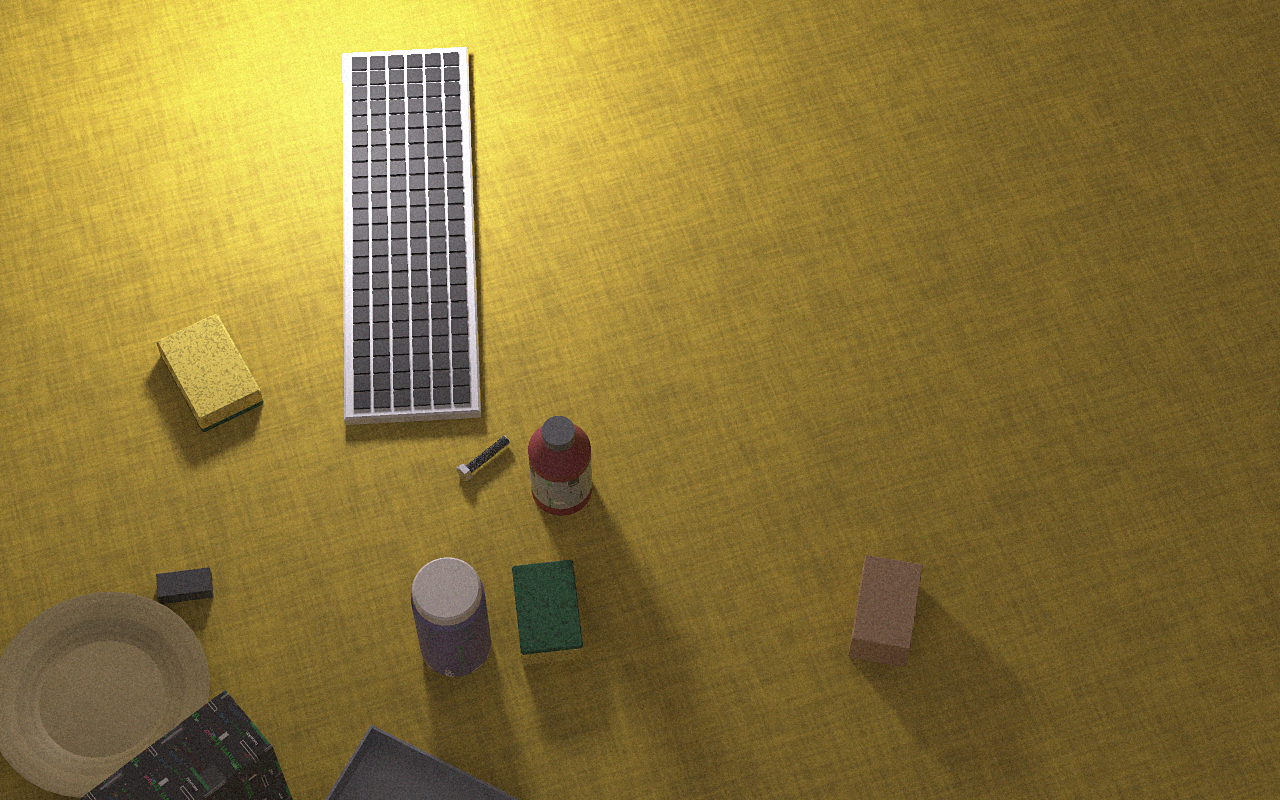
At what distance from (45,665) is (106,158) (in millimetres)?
558

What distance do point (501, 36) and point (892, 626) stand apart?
2.578 ft

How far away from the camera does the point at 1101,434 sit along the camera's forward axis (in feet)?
7.459

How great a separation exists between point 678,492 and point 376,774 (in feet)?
1.275

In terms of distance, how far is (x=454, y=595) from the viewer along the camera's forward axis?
2.051 meters

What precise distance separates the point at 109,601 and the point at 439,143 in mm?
579

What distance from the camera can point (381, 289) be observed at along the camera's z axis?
2.335 meters

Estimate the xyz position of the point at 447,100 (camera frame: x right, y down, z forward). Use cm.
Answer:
(-19.7, -30.7, 244.0)

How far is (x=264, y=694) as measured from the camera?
7.038ft

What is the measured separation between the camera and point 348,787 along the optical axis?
6.889 feet

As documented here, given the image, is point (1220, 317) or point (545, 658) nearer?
point (545, 658)

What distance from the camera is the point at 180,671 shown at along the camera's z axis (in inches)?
84.42

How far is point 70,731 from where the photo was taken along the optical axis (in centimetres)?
212.4

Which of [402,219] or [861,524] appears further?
[402,219]

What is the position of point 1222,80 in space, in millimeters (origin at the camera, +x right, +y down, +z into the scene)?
(605, -332, 2474)

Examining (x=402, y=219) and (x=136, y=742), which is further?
(x=402, y=219)

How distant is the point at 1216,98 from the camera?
246.3cm
